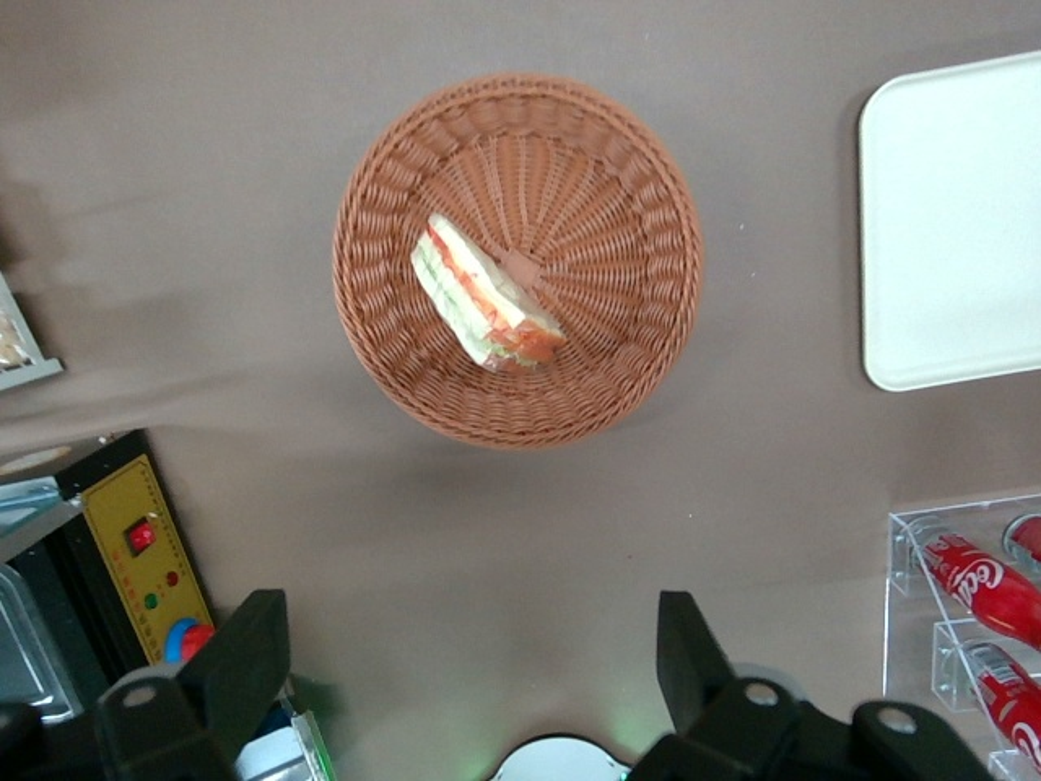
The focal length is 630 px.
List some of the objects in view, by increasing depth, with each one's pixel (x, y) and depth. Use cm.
wrapped sandwich: [496, 322]; 44.3 cm
black yellow toaster machine: [100, 583]; 50.4 cm
red cola bottle: [1006, 602]; 51.0 cm
brown wicker basket: [552, 176]; 51.9 cm
white tray: [950, 158]; 52.7 cm
wrapped sandwich: [13, 352]; 54.9 cm
white tray: [38, 366]; 55.3 cm
white round object: [34, 459]; 55.8 cm

